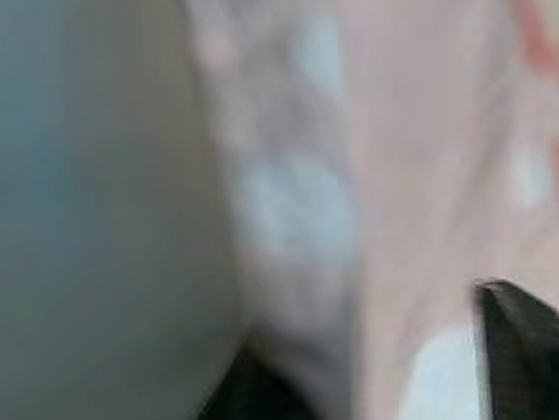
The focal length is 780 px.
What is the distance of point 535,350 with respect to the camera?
0.084 m

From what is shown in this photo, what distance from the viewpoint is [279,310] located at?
0.282 feet

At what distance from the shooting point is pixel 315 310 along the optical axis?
8.7cm

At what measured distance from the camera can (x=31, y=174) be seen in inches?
3.87

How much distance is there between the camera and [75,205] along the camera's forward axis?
0.098m

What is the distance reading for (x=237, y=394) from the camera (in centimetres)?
7.8
